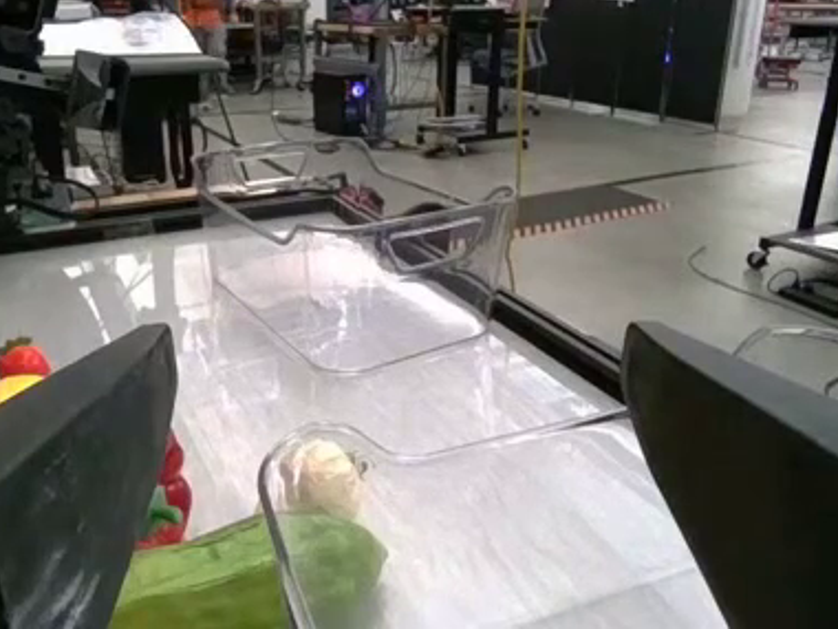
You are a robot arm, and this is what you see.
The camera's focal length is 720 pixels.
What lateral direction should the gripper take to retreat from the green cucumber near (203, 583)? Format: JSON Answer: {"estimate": "right"}
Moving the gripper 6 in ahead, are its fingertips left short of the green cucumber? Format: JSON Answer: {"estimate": false}
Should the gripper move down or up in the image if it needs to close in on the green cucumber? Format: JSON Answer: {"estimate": "down"}
